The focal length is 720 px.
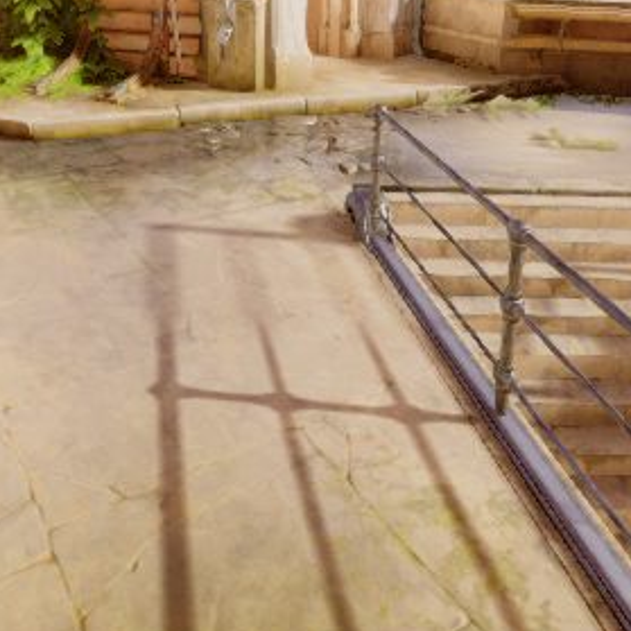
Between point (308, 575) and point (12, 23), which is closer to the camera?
point (308, 575)

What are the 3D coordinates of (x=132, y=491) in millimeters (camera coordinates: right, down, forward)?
(-742, 670, 3221)

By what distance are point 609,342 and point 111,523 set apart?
4007 mm

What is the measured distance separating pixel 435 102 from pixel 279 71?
201cm

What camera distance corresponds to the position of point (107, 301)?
14.8 ft

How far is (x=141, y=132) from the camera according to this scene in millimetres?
7578

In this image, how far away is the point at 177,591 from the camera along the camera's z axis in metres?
2.83

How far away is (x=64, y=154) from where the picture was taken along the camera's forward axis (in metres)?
6.90

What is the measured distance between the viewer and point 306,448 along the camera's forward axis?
11.3ft

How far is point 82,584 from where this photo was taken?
2854 mm

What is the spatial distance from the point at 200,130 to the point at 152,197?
1929 millimetres

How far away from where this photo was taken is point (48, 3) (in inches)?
339

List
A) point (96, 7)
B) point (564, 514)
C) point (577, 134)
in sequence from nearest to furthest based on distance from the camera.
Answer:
point (564, 514) < point (577, 134) < point (96, 7)

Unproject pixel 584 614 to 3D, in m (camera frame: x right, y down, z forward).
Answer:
(0.93, 0.98, 2.74)

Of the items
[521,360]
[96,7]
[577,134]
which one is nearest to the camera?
[521,360]

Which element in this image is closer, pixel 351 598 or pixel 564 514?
pixel 351 598

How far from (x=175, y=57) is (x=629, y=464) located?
6895 mm

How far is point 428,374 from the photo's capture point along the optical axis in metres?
3.91

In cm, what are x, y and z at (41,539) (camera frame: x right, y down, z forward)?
(-102, 79, 302)

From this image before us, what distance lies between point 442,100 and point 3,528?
7.23 m

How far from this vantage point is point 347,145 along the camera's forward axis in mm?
7145

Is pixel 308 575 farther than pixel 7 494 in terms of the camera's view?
No

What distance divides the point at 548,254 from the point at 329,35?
28.7 ft
